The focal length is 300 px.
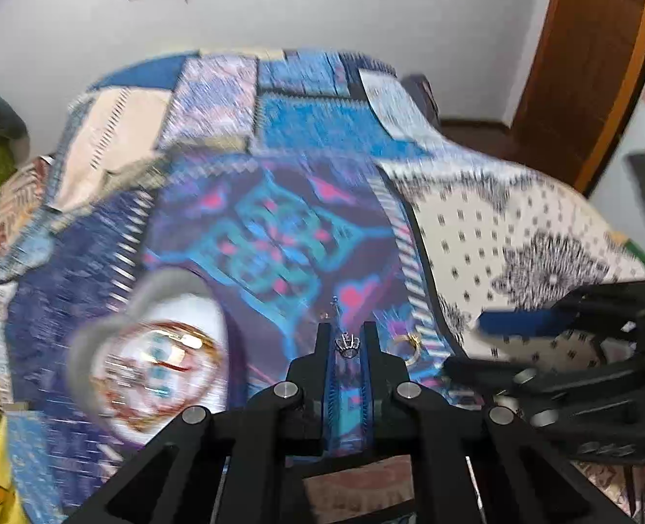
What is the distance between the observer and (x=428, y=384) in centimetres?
15.4

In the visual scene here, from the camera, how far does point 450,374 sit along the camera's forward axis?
12.9cm

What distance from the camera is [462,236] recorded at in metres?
0.226

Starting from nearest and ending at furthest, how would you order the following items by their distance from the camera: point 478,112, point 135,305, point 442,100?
1. point 135,305
2. point 442,100
3. point 478,112

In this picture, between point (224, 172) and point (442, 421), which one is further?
point (224, 172)

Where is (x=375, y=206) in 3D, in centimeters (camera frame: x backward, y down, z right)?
(-22.4, -4.3, 4.0)

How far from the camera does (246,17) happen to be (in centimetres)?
91.9

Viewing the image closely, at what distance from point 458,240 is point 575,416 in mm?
173

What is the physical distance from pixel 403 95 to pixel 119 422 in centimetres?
71.3

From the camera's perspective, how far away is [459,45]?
1220 mm

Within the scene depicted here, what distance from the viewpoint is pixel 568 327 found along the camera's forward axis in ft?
0.403

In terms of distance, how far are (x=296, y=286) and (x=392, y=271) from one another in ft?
0.213

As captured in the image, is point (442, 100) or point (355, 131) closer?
point (355, 131)

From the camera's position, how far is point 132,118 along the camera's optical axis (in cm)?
40.8

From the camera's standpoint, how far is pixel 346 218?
21.0 centimetres

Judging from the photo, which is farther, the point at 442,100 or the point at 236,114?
the point at 442,100

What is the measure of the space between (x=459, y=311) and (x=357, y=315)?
0.252 feet

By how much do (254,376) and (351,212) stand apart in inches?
5.16

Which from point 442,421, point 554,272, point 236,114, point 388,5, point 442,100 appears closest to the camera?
point 442,421

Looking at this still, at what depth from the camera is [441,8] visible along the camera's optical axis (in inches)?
40.33

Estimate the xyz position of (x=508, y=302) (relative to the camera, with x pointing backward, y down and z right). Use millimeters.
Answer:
(-196, 32, 141)

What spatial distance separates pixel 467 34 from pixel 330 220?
1.754 metres

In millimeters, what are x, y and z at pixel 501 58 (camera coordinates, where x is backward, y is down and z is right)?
(-1311, -1294, 1097)
